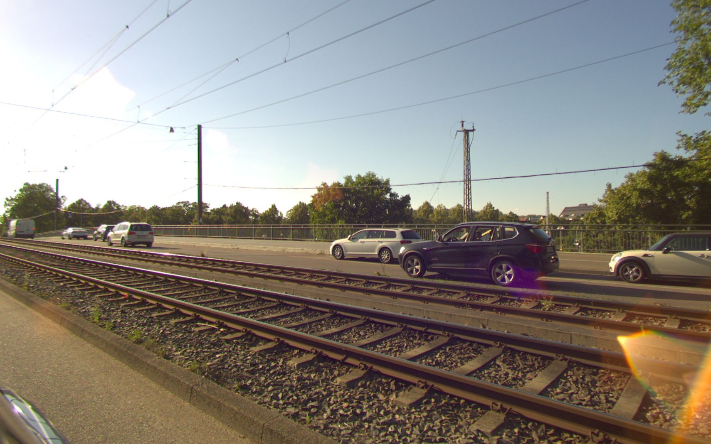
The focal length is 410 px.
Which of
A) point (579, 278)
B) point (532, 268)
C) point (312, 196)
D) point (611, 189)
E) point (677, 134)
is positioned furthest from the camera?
point (312, 196)

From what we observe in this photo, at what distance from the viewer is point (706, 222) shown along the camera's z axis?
17.2 m

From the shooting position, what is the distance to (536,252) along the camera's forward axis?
32.6ft

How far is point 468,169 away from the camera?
40208mm

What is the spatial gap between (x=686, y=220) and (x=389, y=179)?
22.8 meters

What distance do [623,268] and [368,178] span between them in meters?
25.5

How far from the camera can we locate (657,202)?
717 inches

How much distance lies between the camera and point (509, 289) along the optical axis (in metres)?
10.1

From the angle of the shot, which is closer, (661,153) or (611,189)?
(661,153)

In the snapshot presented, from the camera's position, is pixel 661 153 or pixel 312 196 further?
pixel 312 196

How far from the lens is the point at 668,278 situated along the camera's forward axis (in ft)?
35.7

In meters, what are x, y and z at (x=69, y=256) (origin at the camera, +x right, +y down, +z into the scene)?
(-12.46, 1.46, 18.48)

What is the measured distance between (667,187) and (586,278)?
1180cm

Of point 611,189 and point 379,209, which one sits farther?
point 379,209

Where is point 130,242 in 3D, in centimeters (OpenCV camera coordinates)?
(-1518, 134, 2846)

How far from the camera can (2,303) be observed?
25.8ft

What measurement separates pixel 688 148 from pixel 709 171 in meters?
1.35

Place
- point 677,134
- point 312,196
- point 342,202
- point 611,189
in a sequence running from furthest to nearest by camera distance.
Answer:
1. point 312,196
2. point 342,202
3. point 611,189
4. point 677,134

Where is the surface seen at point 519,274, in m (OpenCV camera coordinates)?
(4.08, 1.27, 10.19)

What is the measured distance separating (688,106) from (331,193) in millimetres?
25222

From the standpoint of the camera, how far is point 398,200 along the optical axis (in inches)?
1338

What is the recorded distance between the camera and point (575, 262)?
31.0ft

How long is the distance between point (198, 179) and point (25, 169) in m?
13.8
